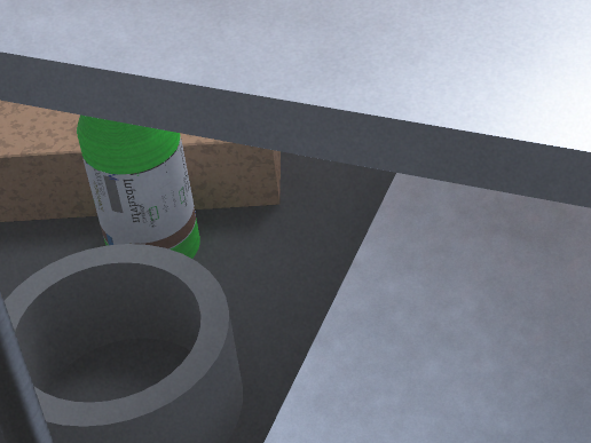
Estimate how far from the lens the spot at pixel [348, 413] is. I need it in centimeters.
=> 52.4 cm
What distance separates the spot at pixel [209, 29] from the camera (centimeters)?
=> 24.1 cm
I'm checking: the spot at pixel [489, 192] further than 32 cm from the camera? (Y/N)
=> Y
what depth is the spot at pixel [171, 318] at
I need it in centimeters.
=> 56.6 cm
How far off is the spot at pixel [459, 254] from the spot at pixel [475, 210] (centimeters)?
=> 3.1 cm
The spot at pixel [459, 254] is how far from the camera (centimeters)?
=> 58.6 cm
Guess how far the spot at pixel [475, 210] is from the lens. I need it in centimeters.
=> 60.7 cm
